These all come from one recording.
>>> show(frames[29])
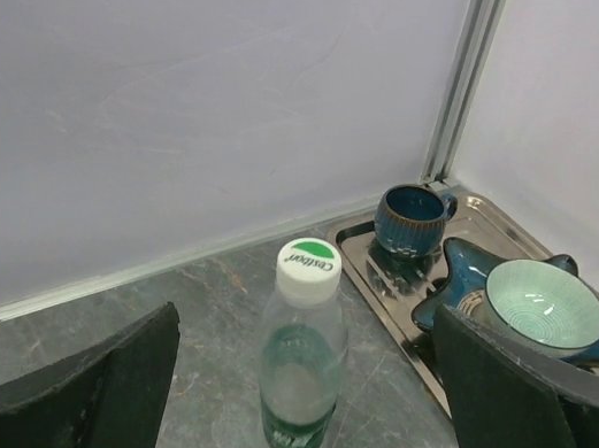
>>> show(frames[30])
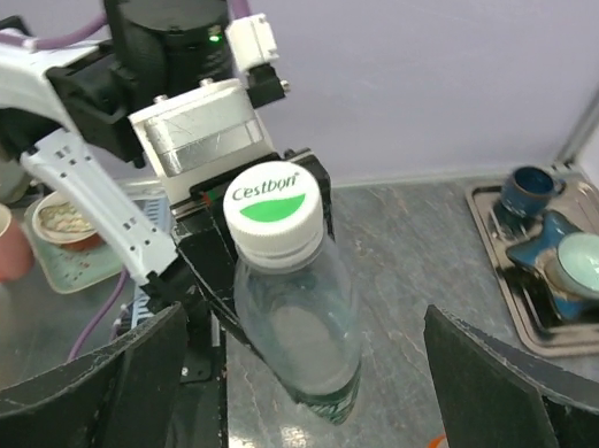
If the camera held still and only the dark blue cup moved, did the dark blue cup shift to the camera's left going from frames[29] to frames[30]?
no

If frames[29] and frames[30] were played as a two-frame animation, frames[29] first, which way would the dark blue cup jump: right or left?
right

